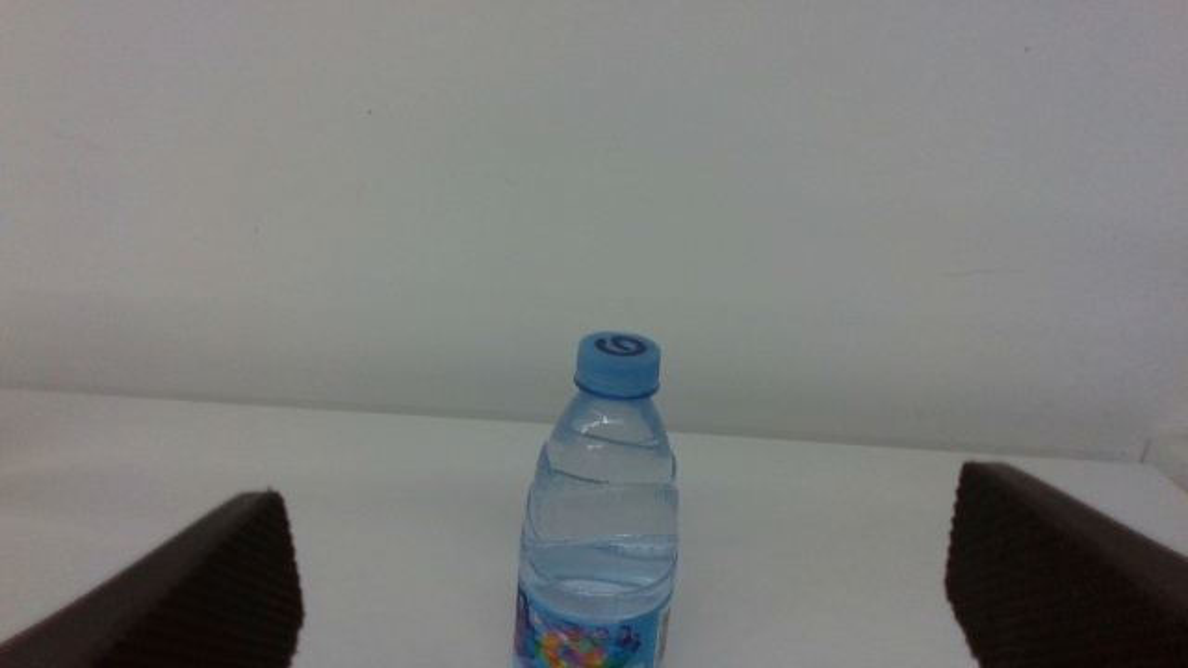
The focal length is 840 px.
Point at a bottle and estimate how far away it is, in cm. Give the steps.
Location: (600, 513)
Endpoints: (527, 497), (677, 507)
Apparent size = √((677 − 527)² + (507 − 497)²) = 150 px
True size ≈ 6.5 cm
Depth = focal length × true size ÷ apparent size = 840 × 6.5 ÷ 150 = 36.4 cm
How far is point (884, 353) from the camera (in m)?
0.657
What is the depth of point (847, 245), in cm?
62.5
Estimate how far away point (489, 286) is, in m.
0.636
